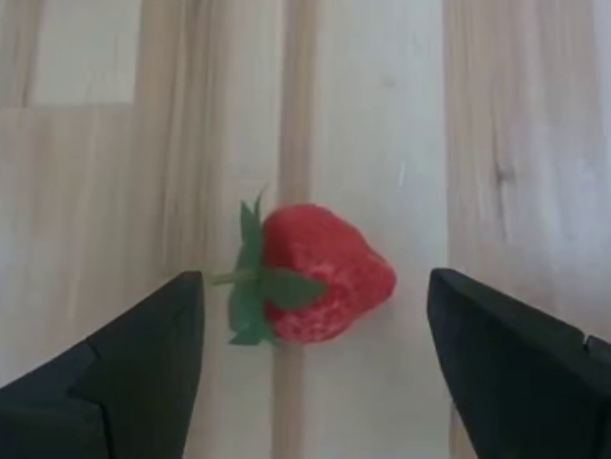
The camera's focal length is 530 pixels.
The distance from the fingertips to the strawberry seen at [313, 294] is 2 mm.
